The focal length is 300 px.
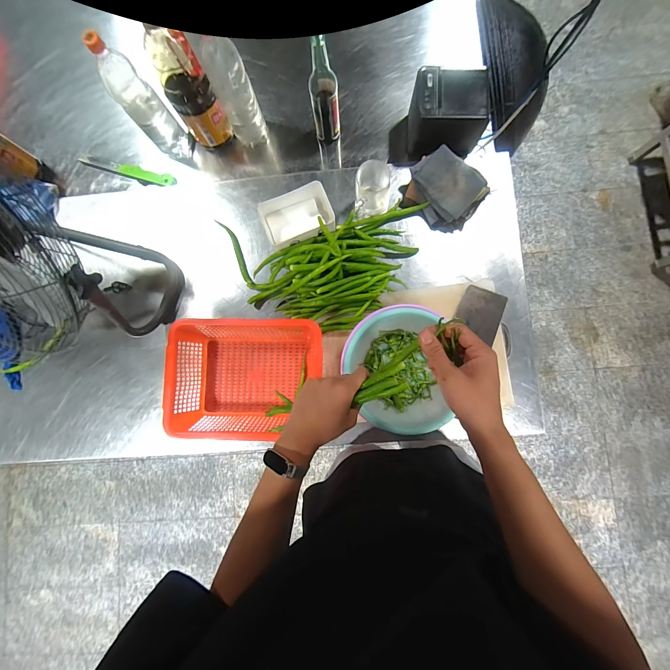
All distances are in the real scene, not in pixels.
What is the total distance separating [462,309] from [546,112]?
171.4 cm

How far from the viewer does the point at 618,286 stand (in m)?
1.49

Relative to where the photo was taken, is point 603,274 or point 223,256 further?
point 603,274

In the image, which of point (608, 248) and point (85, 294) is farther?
point (608, 248)

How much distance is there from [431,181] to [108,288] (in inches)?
33.20

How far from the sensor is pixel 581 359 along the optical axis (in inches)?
58.04

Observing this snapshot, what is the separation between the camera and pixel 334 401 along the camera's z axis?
16.70 inches

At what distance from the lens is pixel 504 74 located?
87.8 cm

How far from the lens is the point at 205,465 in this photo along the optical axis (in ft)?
5.02

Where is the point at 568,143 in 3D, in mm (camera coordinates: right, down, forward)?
(1238, -1012, 1606)

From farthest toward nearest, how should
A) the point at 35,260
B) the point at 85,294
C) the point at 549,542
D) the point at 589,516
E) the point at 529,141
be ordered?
the point at 529,141 → the point at 589,516 → the point at 35,260 → the point at 85,294 → the point at 549,542

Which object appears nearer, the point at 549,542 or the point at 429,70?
the point at 549,542

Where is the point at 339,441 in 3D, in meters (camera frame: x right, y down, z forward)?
(0.011, 0.258, 0.736)

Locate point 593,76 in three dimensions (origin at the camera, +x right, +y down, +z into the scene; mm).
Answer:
(1428, -1428, 1675)

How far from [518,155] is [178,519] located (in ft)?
8.49

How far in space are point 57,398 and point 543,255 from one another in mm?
2043

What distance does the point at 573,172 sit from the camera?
5.182ft

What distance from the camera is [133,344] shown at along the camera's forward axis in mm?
783

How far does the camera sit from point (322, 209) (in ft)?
2.53

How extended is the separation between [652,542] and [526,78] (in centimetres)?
199.2

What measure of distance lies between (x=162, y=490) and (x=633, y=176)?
2908 millimetres

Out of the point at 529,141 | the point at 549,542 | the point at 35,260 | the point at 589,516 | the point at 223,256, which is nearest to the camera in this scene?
the point at 549,542

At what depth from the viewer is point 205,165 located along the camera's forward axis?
914 millimetres
